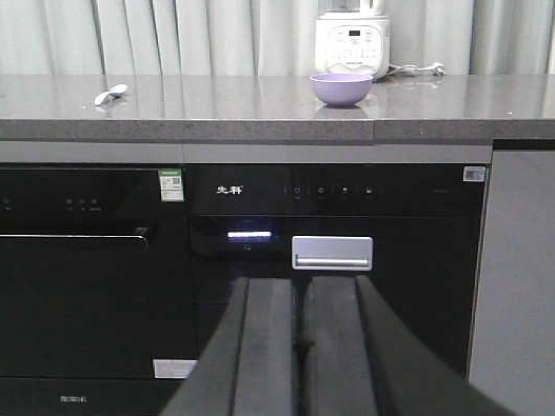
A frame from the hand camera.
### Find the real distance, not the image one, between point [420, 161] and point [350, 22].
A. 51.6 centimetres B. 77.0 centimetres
A. 51.6 centimetres

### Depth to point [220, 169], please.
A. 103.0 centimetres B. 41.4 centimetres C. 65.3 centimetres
A. 103.0 centimetres

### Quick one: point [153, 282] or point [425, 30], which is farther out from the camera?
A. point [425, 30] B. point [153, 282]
A. point [425, 30]

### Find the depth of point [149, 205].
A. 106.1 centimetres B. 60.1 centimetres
A. 106.1 centimetres

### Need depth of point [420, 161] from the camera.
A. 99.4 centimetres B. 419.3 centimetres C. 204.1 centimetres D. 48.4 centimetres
A. 99.4 centimetres

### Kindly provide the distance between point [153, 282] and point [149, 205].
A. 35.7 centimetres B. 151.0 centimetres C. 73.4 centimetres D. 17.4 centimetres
D. 17.4 centimetres

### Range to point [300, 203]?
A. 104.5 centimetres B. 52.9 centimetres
A. 104.5 centimetres

